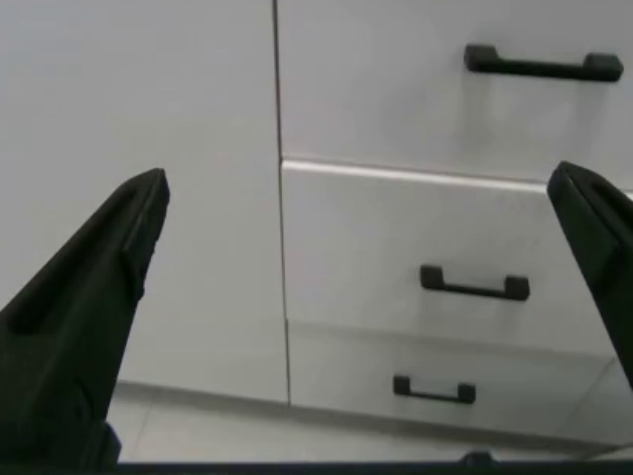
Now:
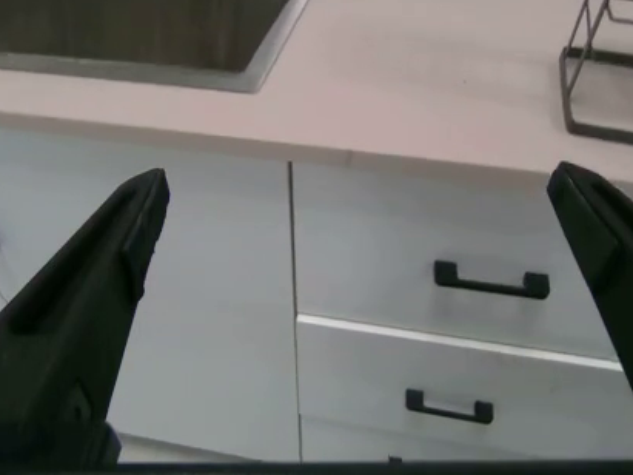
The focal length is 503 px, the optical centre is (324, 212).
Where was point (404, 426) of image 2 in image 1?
[413, 323]
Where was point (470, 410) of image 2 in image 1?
[494, 287]
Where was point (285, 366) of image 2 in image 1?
[268, 246]
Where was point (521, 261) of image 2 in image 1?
[570, 28]
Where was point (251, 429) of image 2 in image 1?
[228, 353]
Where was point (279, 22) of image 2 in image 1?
out of view
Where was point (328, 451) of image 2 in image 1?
[322, 375]
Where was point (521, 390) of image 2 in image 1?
[558, 247]
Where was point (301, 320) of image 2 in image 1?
[287, 164]
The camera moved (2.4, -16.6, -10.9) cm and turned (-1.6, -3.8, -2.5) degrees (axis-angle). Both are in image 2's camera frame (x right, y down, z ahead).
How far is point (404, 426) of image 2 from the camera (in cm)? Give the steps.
Match in image 1: (413, 323)
Lens distortion: small
Corrected for the turn = (413, 323) rotated by (1.6, 3.8, 2.5) degrees = (443, 314)
Parallax in y = 314 − 426 = -112 px
Pixels from centre = 314 − 212 = 102 px
Depth = (focal length × move down − pixels from centre × move ahead) ÷ parallax = (503 × (-16.6) − 102 × (-10.9)) ÷ (-112) = (-8349.8 − (-1111.8)) ÷ (-112) = -7238 ÷ (-112) = 64.6 cm
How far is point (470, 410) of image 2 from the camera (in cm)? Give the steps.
Match in image 1: (494, 287)
Lens distortion: small
Corrected for the turn = (494, 287) rotated by (1.6, 3.8, 2.5) degrees = (528, 283)
Parallax in y = 283 − 410 = -127 px
Pixels from centre = 283 − 212 = 71 px
Depth = (focal length × move down − pixels from centre × move ahead) ÷ parallax = (503 × (-16.6) − 71 × (-10.9)) ÷ (-127) = (-8349.8 − (-773.9)) ÷ (-127) = -7575.9 ÷ (-127) = 59.7 cm
